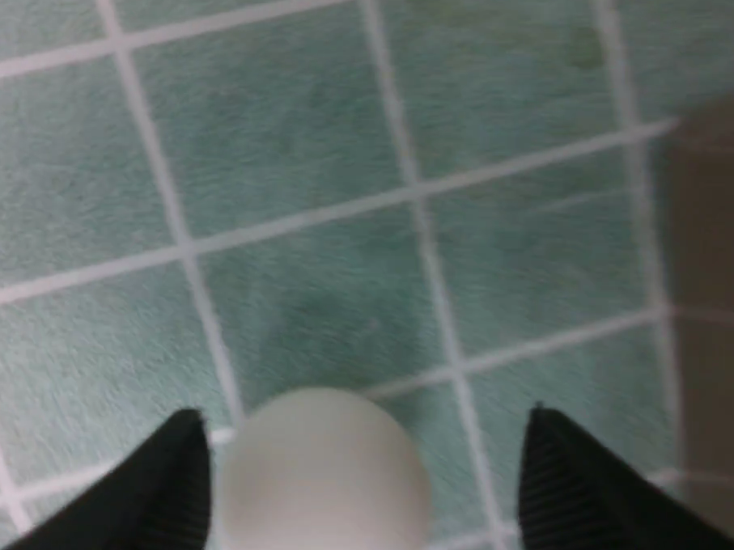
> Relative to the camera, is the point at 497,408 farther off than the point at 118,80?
Yep
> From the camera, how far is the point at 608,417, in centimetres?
About 16.2 cm
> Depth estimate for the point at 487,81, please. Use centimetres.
About 14.6 cm
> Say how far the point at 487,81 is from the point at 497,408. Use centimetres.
About 6.8 cm
